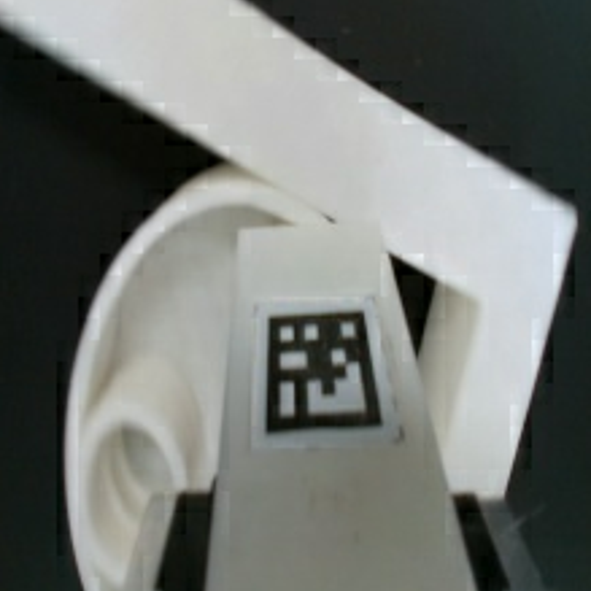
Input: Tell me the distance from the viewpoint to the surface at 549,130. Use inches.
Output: 5.4
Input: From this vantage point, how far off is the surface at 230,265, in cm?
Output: 13.2
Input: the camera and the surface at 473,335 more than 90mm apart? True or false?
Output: True
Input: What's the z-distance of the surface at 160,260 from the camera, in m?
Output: 0.130
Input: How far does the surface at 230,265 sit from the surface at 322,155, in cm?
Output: 3.9
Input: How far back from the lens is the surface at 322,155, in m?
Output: 0.108
